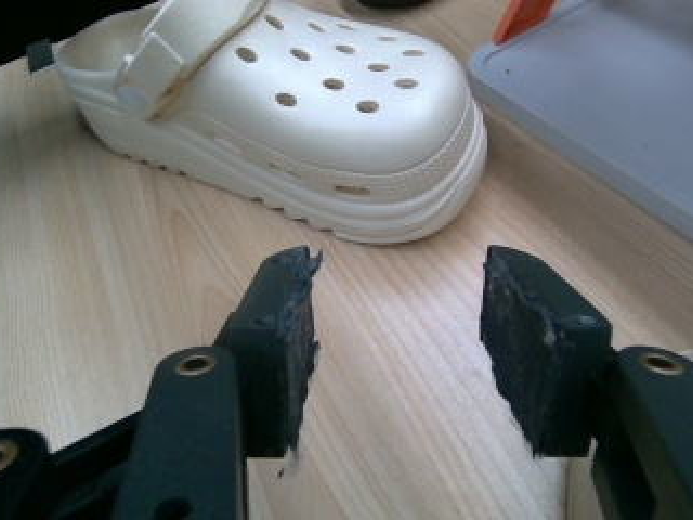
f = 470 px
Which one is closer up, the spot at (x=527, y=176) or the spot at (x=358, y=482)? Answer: the spot at (x=358, y=482)
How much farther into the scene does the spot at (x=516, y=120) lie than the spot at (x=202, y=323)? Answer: 3.6 centimetres
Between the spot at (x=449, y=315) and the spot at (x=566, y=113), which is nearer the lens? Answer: the spot at (x=449, y=315)
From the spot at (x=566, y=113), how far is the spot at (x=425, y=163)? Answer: 10.9 centimetres
